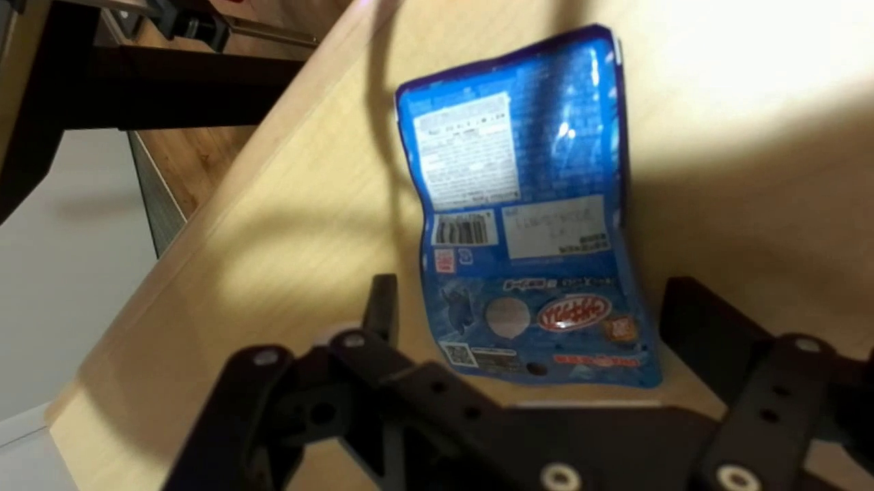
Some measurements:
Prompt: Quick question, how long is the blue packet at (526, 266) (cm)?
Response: My estimate is 12 centimetres.

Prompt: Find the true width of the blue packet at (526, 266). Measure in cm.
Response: I'd put it at 7 centimetres.

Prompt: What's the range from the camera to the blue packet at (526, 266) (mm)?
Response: Estimated at 173 millimetres.

